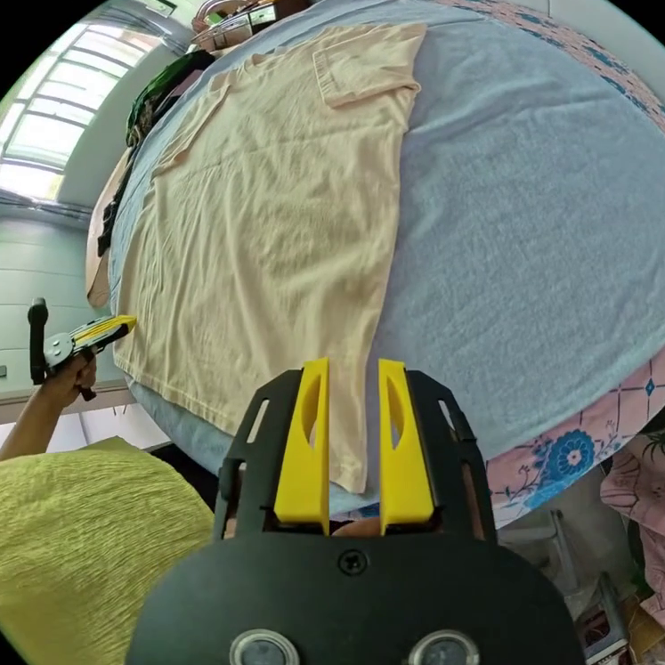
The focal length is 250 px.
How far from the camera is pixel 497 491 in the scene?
15.5cm

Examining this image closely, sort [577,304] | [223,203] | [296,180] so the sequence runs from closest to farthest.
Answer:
[577,304]
[296,180]
[223,203]

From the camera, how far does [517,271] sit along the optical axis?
0.544ft

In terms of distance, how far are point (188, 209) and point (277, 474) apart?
0.451 meters

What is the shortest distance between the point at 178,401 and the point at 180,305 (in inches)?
5.51

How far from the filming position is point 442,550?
1.44 inches

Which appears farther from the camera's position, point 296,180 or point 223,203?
point 223,203

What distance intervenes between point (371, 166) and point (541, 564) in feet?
5.281

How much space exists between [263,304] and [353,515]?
0.240 m

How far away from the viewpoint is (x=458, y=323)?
0.184 m

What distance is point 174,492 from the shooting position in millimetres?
218

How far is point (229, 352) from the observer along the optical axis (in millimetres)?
282

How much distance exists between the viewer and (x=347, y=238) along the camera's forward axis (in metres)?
0.226

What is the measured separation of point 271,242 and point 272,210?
4.2 centimetres

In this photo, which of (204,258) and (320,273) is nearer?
(320,273)

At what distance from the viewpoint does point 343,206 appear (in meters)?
0.230

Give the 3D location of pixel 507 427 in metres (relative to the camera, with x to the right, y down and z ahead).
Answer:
(0.139, 0.071, 0.155)

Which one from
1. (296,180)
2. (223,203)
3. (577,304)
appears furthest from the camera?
(223,203)

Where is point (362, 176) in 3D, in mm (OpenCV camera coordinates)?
(26, -154, 222)

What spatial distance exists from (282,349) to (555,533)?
1.270m

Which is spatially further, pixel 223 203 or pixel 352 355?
pixel 223 203

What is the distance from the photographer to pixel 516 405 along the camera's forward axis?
15.6cm

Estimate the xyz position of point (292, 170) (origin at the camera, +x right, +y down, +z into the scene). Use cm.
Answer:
(-5.1, -19.4, 26.7)
